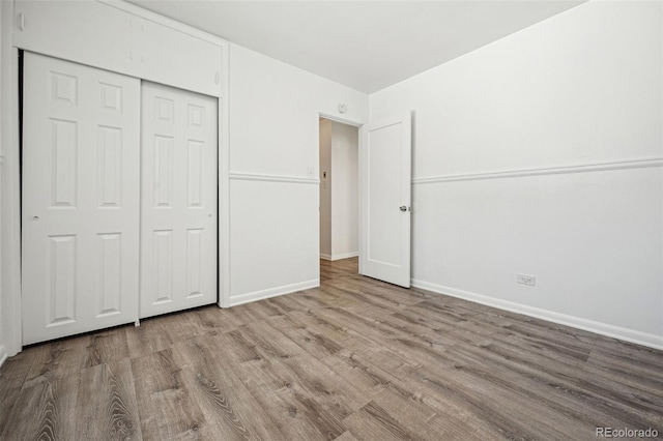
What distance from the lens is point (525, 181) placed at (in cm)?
245

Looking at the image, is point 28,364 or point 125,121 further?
point 125,121

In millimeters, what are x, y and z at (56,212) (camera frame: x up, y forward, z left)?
(53, 1896, 1879)

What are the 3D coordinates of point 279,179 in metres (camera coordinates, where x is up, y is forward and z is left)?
(0.44, 2.98, 0.56)

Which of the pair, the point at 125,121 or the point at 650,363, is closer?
the point at 650,363

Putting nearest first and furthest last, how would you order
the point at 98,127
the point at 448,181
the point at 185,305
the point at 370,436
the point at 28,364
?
the point at 370,436, the point at 28,364, the point at 98,127, the point at 185,305, the point at 448,181

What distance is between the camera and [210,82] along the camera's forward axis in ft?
8.29

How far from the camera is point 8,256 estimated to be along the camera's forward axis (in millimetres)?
1720

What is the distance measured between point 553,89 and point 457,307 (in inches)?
80.3

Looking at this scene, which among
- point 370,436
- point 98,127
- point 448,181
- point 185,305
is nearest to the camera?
point 370,436

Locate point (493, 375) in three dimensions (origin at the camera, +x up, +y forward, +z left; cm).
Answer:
(-86, 155, -90)

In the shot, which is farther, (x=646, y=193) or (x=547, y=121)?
(x=547, y=121)

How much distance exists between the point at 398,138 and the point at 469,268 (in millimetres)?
1686

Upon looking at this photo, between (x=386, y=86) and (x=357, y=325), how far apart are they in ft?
9.74

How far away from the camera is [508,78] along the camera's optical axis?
8.38 ft

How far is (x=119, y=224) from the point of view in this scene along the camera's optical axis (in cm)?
211

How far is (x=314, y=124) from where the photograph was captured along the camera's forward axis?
3.26m

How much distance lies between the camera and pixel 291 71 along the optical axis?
307cm

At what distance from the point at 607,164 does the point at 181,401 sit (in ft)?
10.3

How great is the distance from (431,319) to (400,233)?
47.3 inches

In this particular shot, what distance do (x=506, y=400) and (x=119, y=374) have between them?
2037mm

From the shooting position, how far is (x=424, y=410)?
1271 millimetres

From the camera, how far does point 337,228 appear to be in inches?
201
